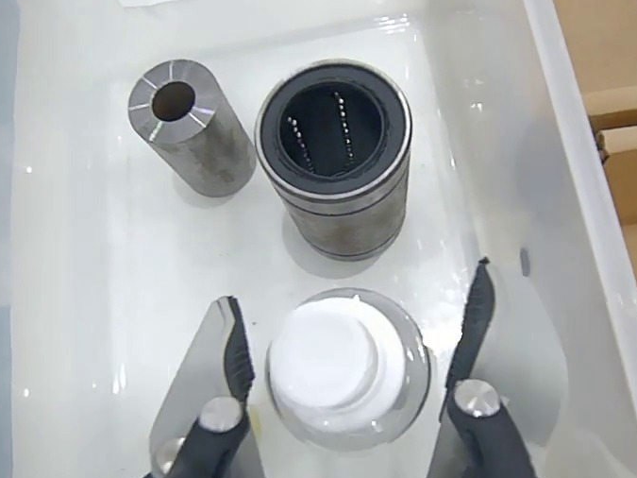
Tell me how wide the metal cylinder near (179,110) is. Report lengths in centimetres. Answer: 3.5
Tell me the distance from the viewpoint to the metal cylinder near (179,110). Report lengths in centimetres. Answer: 18.6
